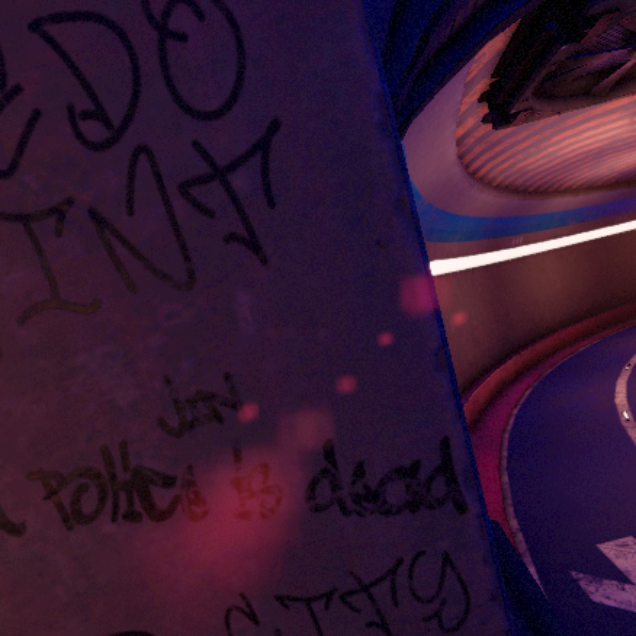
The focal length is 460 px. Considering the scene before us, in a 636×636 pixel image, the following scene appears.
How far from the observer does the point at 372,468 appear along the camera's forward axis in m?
2.10

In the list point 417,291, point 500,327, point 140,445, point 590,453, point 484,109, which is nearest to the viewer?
point 417,291

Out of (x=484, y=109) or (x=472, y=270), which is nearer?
(x=484, y=109)

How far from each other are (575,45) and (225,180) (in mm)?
9378

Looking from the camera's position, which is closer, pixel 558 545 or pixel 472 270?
pixel 558 545

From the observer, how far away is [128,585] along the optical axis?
2.22 metres

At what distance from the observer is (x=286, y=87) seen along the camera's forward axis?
2.09 metres

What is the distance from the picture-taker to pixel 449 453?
6.77 feet

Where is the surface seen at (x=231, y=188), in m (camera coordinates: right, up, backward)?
(-0.36, 0.55, -2.12)

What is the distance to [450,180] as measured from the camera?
17.1m

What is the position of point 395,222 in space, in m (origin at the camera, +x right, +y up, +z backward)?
(0.35, 0.41, -2.06)

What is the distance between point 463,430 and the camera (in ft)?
6.76

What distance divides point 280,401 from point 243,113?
125 cm

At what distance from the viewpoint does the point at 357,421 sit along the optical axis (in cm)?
210

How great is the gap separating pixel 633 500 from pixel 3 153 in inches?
604

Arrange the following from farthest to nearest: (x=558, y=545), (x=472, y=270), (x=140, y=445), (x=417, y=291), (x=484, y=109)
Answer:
(x=472, y=270) > (x=484, y=109) > (x=558, y=545) > (x=140, y=445) > (x=417, y=291)

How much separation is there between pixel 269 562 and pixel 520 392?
26262 mm

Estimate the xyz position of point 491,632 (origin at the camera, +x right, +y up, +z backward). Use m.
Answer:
(0.85, -1.54, -2.06)

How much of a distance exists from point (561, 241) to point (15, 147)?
4173 cm

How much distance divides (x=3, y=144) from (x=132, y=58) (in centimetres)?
66

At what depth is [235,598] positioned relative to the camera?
2172 millimetres

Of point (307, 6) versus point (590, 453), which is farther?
point (590, 453)

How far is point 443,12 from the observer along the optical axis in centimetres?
450
